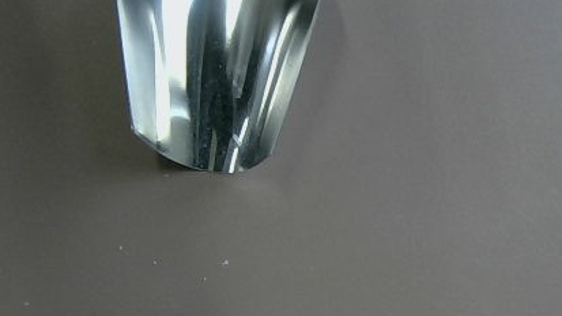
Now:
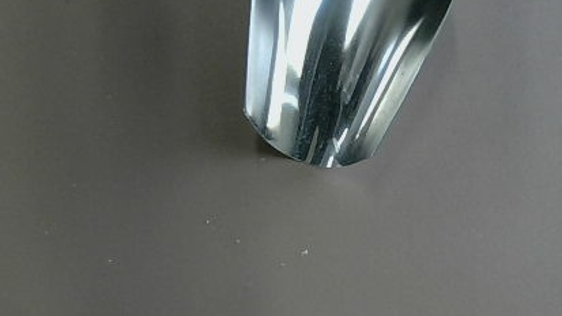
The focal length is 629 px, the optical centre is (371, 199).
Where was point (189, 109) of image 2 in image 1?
[82, 136]
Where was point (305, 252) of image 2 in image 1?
[225, 263]
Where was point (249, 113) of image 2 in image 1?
[140, 130]
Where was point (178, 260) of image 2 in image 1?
[96, 292]
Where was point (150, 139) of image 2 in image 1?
[46, 174]
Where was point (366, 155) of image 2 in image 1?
[267, 153]
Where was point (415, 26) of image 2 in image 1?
[293, 12]
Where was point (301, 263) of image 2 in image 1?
[223, 274]
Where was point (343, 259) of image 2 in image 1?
[265, 262]
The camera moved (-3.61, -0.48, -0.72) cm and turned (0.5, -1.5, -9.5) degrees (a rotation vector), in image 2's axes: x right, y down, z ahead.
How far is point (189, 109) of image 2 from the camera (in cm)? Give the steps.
Same point in image 1: (82, 136)
Lens distortion: small
Corrected for the turn = (82, 136) rotated by (-0.5, 1.5, 9.5) degrees = (116, 97)
Disparity in x = 116 − 189 = -73 px
Pixels from centre = 116 − 371 = -255 px
Depth = (focal length × move right − pixels from centre × move ahead) / disparity = (629 × (-3.61) − (-255) × (-0.72)) / (-73) = (-2270.69 − 183.6) / (-73) = -2454.29 / (-73) = 33.6 cm
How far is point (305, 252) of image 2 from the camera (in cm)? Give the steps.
Same point in image 1: (225, 263)
Lens distortion: small
Corrected for the turn = (225, 263) rotated by (-0.5, 1.5, 9.5) degrees = (233, 245)
Disparity in x = 233 − 305 = -72 px
Pixels from centre = 233 − 371 = -138 px
Depth = (focal length × move right − pixels from centre × move ahead) / disparity = (629 × (-3.61) − (-138) × (-0.72)) / (-72) = (-2270.69 − 99.36) / (-72) = -2370.05 / (-72) = 32.9 cm
